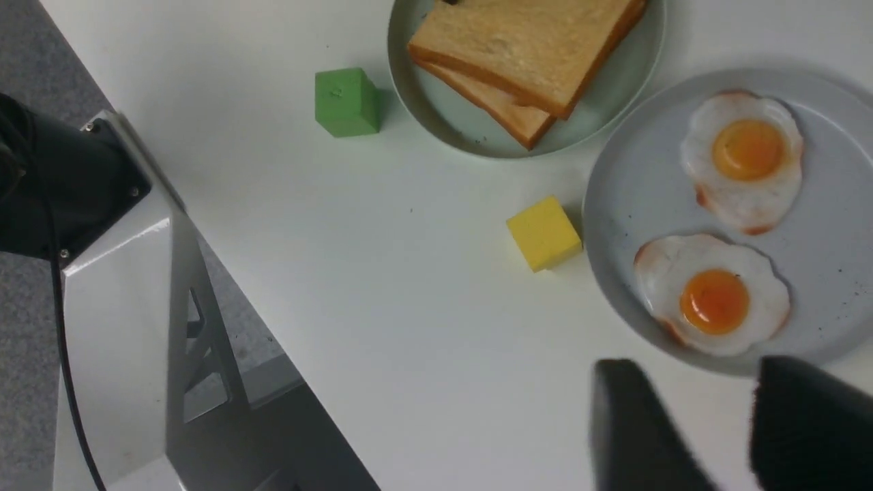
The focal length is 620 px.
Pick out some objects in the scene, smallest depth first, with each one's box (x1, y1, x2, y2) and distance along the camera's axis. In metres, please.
fried egg: [634, 234, 790, 357]; 0.375 m
yellow cube: [507, 196, 582, 272]; 0.383 m
fried egg: [681, 91, 803, 235]; 0.386 m
toast bread slice: [408, 0, 647, 119]; 0.391 m
gray plate: [584, 69, 873, 376]; 0.405 m
toast bread slice: [413, 59, 557, 151]; 0.413 m
green cube: [315, 68, 380, 137]; 0.430 m
light green plate: [387, 0, 669, 158]; 0.445 m

